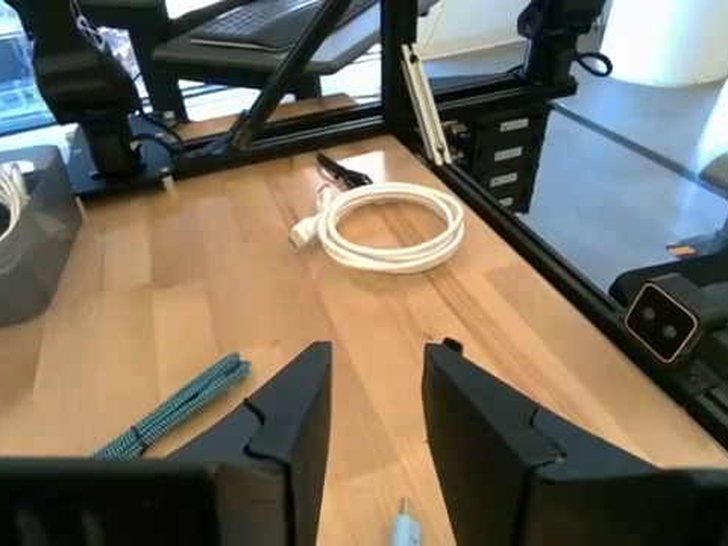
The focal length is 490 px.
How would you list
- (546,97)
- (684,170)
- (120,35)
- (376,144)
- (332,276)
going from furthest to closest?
(684,170) > (120,35) > (546,97) > (376,144) > (332,276)

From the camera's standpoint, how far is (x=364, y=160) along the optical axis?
2.025ft

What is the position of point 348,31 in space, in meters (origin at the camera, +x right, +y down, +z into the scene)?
(-0.026, -0.374, 0.760)

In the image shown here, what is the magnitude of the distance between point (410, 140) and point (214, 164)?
251mm

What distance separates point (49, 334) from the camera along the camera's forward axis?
15.60 inches

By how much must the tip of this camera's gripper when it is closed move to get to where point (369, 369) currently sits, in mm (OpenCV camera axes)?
(1, 51, 254)

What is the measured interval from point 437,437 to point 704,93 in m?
3.519

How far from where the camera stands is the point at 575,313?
0.407 m

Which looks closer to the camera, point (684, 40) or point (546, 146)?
point (546, 146)

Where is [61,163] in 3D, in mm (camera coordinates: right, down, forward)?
(-323, -118, 500)

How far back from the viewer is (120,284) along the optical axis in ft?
1.460

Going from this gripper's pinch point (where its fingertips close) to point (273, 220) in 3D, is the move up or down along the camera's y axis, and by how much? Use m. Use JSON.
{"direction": "up", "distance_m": 0.076}

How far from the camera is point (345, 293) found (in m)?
0.429

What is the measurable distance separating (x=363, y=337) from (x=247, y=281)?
127mm

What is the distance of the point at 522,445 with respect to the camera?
0.064 m

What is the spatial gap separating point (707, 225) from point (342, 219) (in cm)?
190.6

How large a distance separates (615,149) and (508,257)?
7.474ft

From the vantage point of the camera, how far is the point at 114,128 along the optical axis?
1.762 feet

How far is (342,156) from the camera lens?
622 mm

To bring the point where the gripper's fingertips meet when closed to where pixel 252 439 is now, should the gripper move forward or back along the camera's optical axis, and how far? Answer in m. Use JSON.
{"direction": "back", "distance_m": 0.047}

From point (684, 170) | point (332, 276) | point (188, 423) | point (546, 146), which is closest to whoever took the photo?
point (188, 423)

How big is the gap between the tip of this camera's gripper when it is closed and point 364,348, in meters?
0.273

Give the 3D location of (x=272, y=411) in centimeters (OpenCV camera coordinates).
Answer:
(-1.4, 2.0, 7.1)

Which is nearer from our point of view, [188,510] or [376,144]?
[188,510]

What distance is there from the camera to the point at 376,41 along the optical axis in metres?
0.759

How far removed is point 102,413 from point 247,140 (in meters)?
0.377

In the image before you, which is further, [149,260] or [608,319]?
[149,260]
